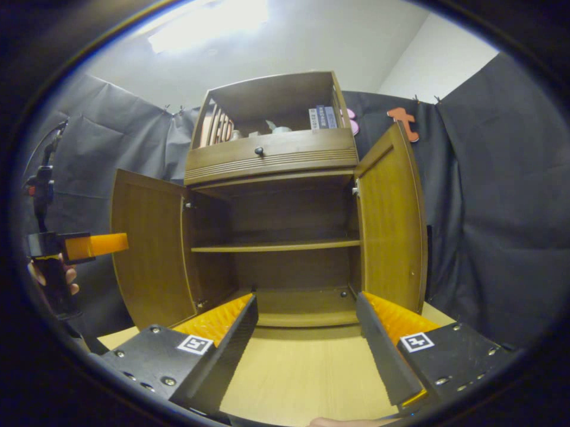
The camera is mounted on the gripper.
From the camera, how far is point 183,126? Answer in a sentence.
In this image, the depth of point 183,126 is roughly 0.964 m.

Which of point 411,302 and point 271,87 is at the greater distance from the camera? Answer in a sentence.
Between point 271,87 and point 411,302, the one that lies farther from the camera is point 271,87.

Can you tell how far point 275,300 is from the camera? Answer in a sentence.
The z-distance from the camera to point 275,300 is 0.749 m.

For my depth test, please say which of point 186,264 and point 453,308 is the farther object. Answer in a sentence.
Out of point 186,264 and point 453,308, the one further from the camera is point 453,308.

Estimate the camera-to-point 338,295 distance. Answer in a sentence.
Along the camera's viewing axis, point 338,295 is 0.760 m out.

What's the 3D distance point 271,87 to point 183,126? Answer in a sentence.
The real-world distance between point 271,87 and point 183,126 is approximately 0.633 m.

